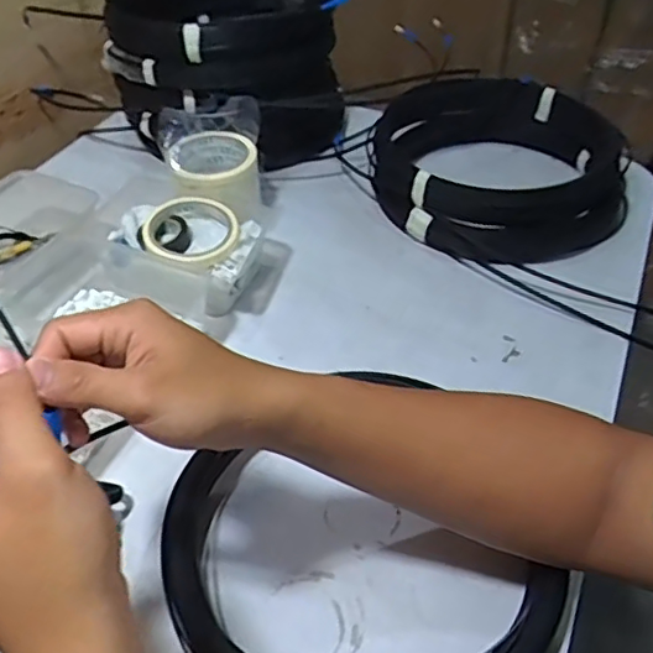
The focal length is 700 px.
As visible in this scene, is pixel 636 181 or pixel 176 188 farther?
pixel 636 181

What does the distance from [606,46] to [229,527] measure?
119.7 centimetres

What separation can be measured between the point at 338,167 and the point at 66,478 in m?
0.68

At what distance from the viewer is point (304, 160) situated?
880mm

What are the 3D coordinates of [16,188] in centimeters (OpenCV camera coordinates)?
(-34.1, -15.2, 76.5)

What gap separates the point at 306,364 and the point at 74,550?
1.402 ft

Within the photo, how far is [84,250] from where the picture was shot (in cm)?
70.3

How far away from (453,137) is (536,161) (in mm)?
114

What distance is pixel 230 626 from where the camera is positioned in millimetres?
481

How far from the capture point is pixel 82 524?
0.26 metres

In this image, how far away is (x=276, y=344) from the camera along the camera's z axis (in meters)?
0.69

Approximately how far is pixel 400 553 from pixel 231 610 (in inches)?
5.04

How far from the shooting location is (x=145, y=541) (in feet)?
1.77

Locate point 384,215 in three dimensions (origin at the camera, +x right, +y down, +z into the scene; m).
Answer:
(0.067, -0.128, 0.808)

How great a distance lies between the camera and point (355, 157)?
87.0 centimetres

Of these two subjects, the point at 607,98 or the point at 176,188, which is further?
the point at 607,98

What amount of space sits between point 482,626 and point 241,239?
0.43m

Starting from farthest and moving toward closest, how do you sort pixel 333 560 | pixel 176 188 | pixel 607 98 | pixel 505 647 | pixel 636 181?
pixel 607 98 > pixel 636 181 > pixel 176 188 > pixel 333 560 > pixel 505 647

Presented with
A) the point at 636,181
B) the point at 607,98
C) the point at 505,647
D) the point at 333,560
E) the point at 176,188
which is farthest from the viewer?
the point at 607,98

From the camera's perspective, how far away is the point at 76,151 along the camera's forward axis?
0.97 m

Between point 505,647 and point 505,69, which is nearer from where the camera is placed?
point 505,647

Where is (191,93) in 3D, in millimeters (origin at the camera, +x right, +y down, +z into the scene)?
(-160, -275, 820)

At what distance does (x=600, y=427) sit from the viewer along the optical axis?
0.44 meters
